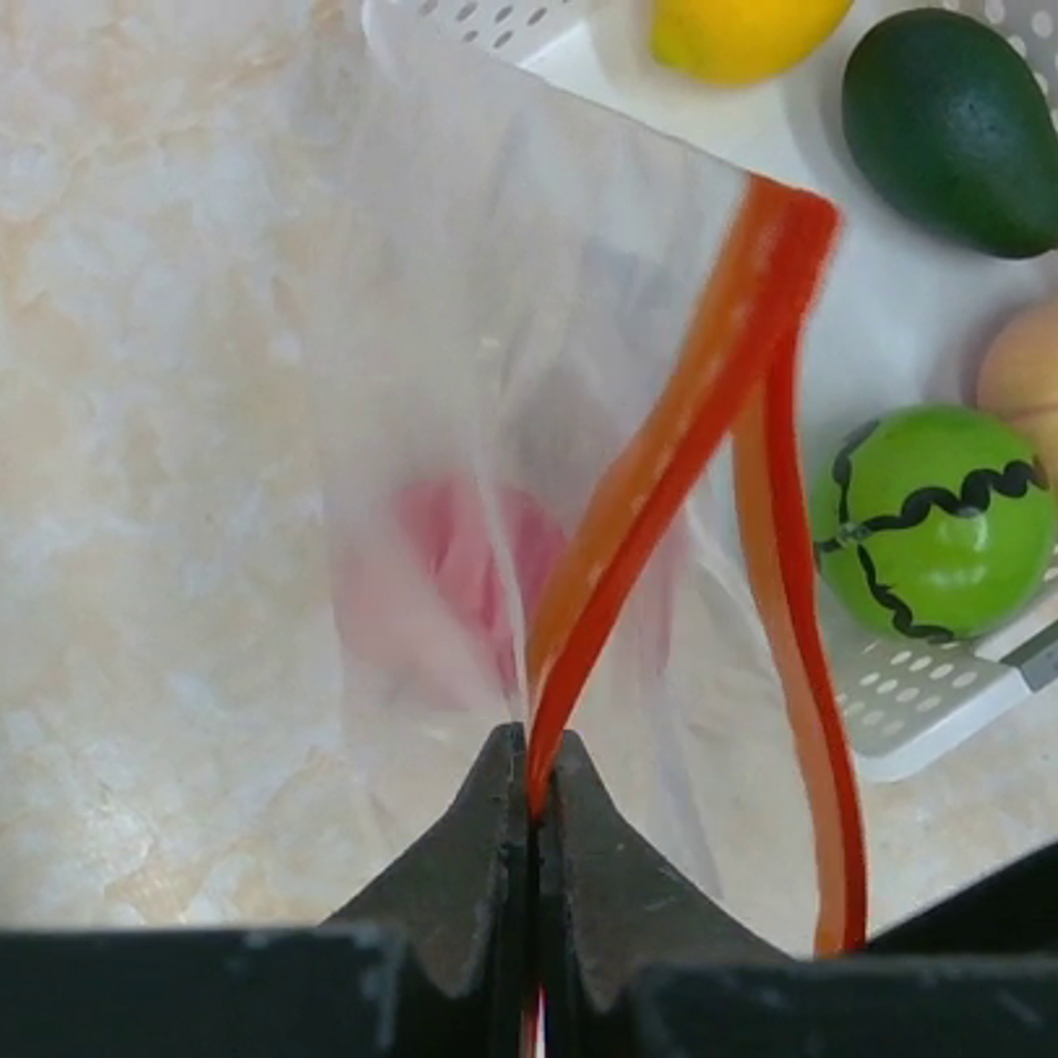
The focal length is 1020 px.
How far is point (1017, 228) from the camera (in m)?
0.359
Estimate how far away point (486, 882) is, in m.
0.090
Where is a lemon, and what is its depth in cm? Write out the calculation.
Position in the image: (715, 40)
Endpoints: (652, 42), (819, 42)
Size in the image = 819 - 652 = 167 px
Real size ≈ 5.8 cm
Distance = focal length · real size / size in the image = 1020 · 5.8 / 167 = 35.4 cm
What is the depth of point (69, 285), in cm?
38.1
